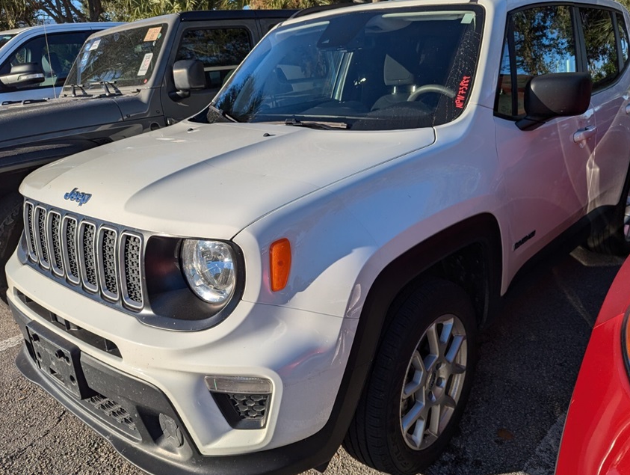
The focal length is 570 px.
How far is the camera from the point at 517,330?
3.35 metres

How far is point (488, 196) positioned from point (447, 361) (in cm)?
70

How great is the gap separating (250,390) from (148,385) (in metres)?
0.33

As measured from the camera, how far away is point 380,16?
3024mm

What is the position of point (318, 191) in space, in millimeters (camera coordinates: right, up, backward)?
(12, 147, -1817)

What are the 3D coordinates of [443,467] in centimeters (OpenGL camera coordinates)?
(53, -95, -232)

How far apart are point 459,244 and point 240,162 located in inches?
35.3

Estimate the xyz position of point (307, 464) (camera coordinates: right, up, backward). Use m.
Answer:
(-0.02, -0.70, -1.76)

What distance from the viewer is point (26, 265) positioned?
8.09 feet

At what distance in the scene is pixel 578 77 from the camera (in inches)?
95.5

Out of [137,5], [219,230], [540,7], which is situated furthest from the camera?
[137,5]

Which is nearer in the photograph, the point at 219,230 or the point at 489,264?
the point at 219,230

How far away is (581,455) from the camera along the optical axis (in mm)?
1215

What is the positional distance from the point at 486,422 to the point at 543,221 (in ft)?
3.44

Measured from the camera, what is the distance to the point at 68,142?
390cm

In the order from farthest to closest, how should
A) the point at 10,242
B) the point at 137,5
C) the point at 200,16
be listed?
the point at 137,5 → the point at 200,16 → the point at 10,242

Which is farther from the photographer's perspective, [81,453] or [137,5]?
[137,5]

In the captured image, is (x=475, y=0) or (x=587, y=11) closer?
(x=475, y=0)

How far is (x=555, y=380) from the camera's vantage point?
9.29 ft

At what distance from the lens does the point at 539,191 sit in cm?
278

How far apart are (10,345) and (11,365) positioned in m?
0.30

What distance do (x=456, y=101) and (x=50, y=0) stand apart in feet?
66.4

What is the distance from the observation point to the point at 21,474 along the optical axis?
2426 millimetres
